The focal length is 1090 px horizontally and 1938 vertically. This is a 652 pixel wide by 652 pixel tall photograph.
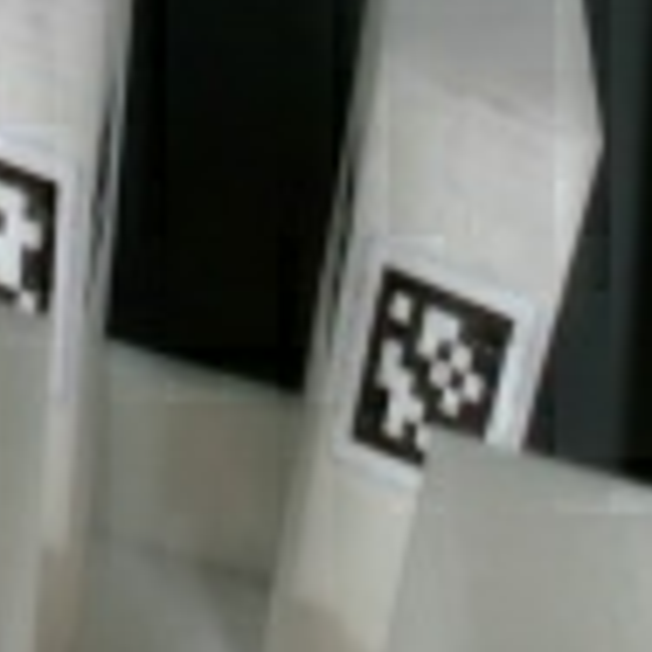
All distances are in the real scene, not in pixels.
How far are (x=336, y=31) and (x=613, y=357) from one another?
0.227 feet

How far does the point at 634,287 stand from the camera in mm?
232

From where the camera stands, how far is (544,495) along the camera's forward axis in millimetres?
116

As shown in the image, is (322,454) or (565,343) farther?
(565,343)

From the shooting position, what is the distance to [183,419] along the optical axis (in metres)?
0.203

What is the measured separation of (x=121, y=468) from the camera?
0.205 metres

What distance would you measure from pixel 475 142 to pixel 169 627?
0.284 ft

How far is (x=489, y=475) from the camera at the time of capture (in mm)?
116

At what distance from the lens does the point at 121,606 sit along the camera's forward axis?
20.4 centimetres

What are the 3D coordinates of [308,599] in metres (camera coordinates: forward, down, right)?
(0.184, 0.026, -0.003)

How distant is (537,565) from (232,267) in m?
0.114

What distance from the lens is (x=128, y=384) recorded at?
200 millimetres

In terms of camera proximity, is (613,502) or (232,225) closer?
(613,502)

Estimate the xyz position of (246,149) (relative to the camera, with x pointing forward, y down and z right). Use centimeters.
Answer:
(21.6, -2.0, -1.6)

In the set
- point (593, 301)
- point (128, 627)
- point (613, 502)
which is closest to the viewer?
point (613, 502)

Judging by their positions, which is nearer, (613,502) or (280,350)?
(613,502)

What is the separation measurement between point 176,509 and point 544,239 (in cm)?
8.4

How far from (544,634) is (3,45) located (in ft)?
0.268

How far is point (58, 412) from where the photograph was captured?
16.4 centimetres

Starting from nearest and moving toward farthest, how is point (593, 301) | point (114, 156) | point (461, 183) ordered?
point (461, 183)
point (114, 156)
point (593, 301)

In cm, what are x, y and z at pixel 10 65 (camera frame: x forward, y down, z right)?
(14.3, -2.0, -4.2)

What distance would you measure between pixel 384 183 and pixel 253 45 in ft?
0.223

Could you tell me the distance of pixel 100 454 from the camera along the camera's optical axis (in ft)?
0.667
